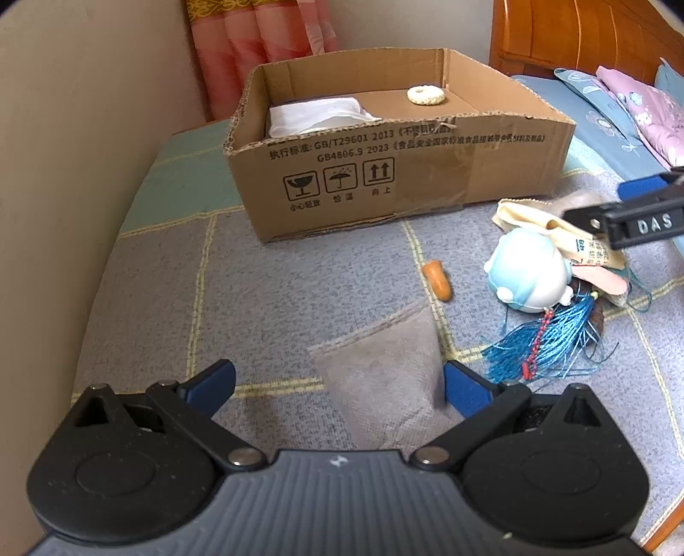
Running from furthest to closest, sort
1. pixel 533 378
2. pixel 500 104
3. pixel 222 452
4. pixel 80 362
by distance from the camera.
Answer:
pixel 500 104
pixel 80 362
pixel 533 378
pixel 222 452

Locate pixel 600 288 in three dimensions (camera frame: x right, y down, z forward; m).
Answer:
(0.162, 0.001, 0.147)

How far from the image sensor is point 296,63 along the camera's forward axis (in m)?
0.315

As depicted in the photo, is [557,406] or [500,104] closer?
[557,406]

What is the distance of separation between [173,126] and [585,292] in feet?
1.872

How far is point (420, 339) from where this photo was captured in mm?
150

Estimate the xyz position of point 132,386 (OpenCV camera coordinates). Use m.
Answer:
(-0.131, 0.063, 0.165)

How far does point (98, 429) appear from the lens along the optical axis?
0.057m

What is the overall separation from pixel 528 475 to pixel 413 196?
19.0 centimetres

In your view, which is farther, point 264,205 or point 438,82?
point 438,82

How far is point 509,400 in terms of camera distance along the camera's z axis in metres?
0.079

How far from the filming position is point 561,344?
146 millimetres

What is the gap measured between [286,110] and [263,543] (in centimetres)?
35.5

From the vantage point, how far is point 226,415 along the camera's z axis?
0.501 feet

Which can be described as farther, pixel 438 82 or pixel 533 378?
pixel 438 82

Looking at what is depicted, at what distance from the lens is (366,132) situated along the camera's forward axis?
164 millimetres

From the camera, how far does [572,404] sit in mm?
70

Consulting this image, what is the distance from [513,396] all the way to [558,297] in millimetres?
100

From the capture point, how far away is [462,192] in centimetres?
21.2

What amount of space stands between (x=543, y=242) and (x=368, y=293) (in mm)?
107

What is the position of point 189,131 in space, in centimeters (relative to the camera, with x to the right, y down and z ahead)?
(-20.6, -21.5, 36.8)

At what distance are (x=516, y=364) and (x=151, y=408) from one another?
0.167 m

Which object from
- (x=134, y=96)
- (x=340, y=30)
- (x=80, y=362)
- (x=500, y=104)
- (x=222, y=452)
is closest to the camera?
(x=222, y=452)
